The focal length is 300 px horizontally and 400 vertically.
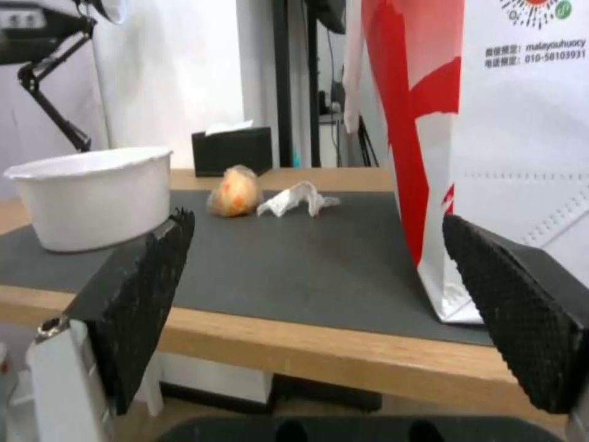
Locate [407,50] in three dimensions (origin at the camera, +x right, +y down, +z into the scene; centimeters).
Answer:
(9.8, -11.1, 26.0)

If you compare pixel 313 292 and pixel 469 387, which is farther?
pixel 313 292

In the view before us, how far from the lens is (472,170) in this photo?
8.96 inches

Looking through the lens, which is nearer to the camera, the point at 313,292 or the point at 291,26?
the point at 313,292

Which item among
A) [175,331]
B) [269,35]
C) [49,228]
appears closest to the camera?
[175,331]

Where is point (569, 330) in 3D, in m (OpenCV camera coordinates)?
(0.063, 0.019, 0.068)

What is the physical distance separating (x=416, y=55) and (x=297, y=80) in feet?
3.55

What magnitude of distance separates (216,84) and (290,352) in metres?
0.82

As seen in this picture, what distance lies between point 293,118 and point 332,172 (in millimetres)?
527

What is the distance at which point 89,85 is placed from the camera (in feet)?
3.33

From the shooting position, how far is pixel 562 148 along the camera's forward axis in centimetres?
20.5

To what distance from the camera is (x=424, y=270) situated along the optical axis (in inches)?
10.76

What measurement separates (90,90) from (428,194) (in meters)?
1.16

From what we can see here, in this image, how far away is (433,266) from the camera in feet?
0.85

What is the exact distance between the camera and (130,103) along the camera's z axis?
102.7 cm

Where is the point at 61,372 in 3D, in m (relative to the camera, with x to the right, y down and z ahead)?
(-0.048, 0.023, 0.060)

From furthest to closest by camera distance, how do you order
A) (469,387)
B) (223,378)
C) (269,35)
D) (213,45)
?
(223,378), (269,35), (213,45), (469,387)

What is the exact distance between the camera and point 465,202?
23.3 cm

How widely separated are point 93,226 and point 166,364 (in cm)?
104.4

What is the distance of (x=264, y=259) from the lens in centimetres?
38.2

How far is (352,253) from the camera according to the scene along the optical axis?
0.38 meters

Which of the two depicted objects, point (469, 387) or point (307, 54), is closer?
point (469, 387)
